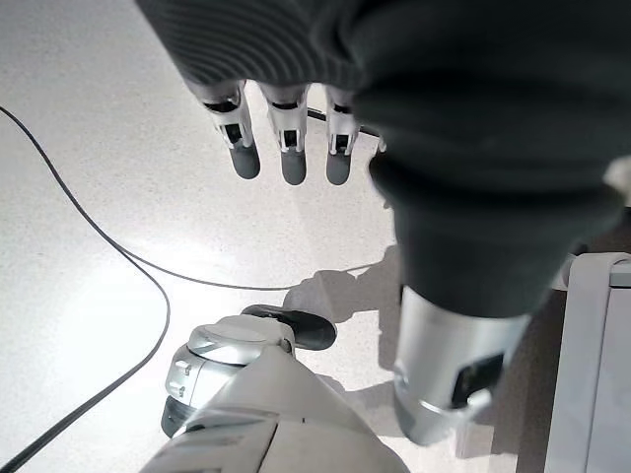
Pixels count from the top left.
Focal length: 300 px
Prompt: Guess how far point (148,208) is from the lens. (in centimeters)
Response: 64.9 centimeters

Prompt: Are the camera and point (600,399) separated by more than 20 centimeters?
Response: yes

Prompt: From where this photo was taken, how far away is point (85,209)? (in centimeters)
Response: 64.1 centimeters

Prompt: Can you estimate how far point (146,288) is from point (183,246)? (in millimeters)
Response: 113 millimeters

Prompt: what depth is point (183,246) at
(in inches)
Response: 25.6 inches

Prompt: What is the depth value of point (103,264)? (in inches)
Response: 24.9 inches

